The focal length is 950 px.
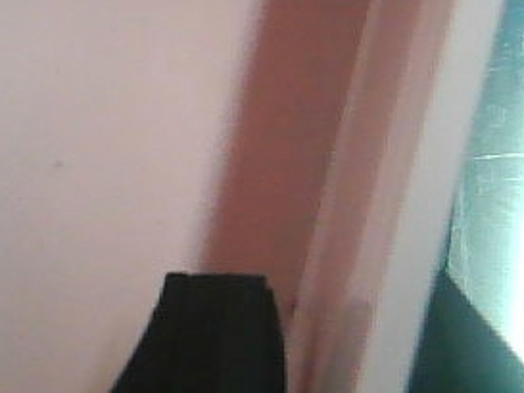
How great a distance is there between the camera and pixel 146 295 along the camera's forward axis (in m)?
0.176

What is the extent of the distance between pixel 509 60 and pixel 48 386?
18.5 centimetres

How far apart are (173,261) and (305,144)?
3.2 centimetres

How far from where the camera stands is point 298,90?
0.567 feet

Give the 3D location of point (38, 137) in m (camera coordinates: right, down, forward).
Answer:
(-0.039, -0.011, 0.171)

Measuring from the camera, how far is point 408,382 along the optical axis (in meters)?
0.084

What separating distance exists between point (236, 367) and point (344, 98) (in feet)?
0.294

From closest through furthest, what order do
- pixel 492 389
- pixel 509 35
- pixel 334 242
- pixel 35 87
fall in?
pixel 492 389, pixel 334 242, pixel 35 87, pixel 509 35

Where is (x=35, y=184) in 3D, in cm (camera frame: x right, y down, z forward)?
(-4.0, -0.2, 17.1)

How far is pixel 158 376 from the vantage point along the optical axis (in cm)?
9.1

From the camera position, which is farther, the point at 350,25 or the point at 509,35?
the point at 509,35

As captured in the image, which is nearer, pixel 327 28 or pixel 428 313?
pixel 428 313

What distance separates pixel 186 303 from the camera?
0.102 metres

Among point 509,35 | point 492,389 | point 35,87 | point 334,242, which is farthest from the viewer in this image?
point 509,35

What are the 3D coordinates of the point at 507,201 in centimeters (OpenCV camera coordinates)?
(7.5, 0.2, 28.9)

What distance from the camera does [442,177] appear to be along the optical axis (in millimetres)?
93

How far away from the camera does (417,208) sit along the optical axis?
9.2cm

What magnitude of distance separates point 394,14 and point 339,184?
0.031m

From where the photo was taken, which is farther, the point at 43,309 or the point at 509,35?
the point at 509,35

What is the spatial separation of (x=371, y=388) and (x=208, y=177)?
9.4 cm

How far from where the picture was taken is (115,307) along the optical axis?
17.5 cm

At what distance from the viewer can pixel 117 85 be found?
6.75 inches

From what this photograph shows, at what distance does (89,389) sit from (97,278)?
0.76 inches
